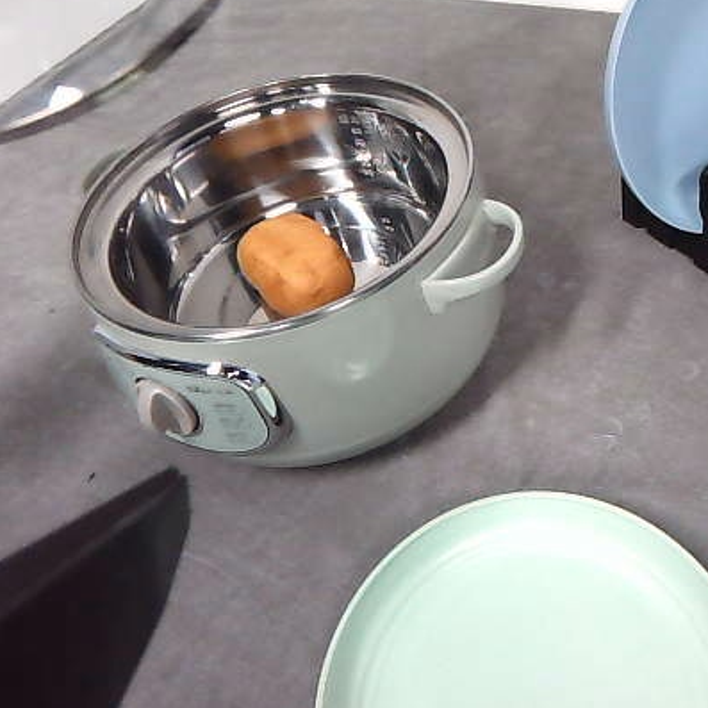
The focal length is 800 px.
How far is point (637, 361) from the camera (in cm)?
51.2
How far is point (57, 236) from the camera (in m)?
0.705
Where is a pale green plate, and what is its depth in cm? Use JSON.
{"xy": [532, 609], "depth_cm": 40.5}
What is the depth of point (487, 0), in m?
0.881
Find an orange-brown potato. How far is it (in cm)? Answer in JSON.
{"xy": [291, 257], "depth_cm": 48.6}
